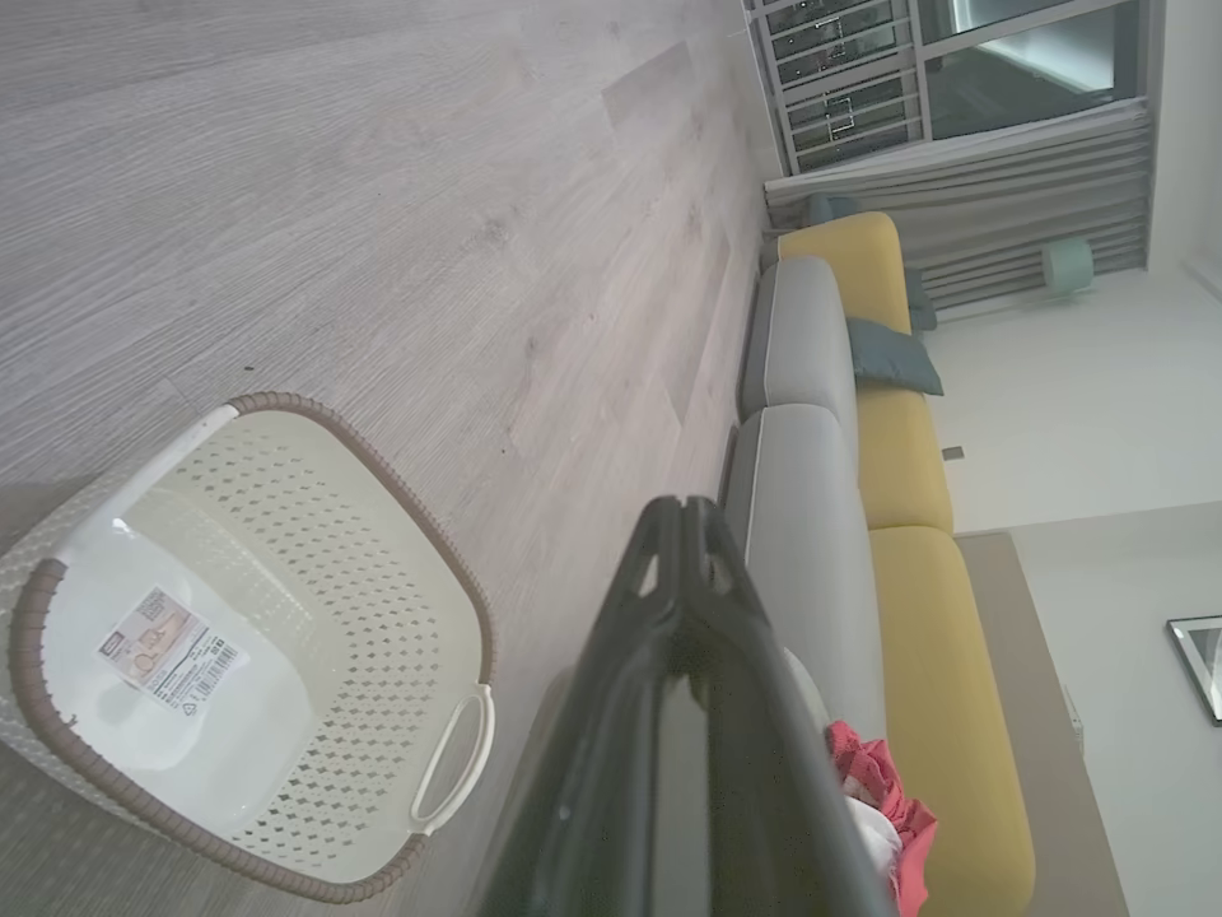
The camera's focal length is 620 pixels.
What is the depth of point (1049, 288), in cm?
402.4
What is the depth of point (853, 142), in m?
4.275
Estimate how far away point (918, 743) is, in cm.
161.7
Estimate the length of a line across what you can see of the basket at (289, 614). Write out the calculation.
Actual span ~ 24.4 cm
Edge pixels: (114, 812), (404, 486)
Span in pixels = sqrt((404 - 114)**2 + (812 - 486)**2) = 436 px
